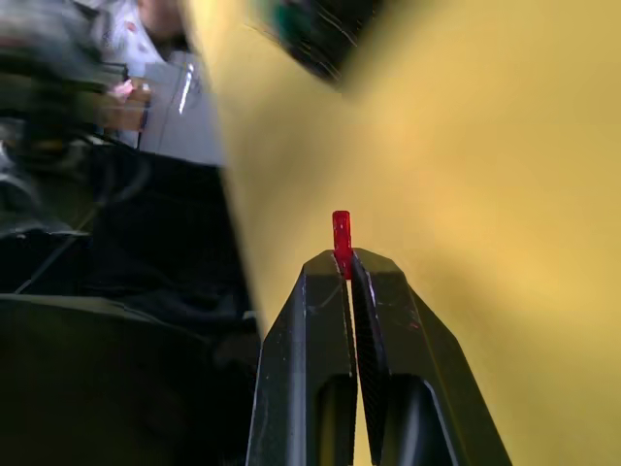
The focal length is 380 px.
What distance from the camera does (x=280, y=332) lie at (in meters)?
0.066

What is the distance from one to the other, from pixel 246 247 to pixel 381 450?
8.16 inches

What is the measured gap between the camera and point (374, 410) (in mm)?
67

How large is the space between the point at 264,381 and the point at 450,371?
0.030 m

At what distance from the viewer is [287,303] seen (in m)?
0.073

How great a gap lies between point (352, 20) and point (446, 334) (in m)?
0.124

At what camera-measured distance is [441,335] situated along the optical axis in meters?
0.067

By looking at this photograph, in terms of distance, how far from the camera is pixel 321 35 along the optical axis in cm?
14.8

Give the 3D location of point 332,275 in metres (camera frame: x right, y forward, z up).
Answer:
(0.004, 0.077, -0.009)

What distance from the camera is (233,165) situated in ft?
0.937

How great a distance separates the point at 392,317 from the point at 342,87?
131mm

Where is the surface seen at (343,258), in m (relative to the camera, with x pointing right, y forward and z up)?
(0.008, 0.092, -0.007)

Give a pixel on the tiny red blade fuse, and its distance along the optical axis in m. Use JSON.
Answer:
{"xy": [340, 233], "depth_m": 0.098}

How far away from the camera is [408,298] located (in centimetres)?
7.2

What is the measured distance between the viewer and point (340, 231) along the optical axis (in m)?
0.098
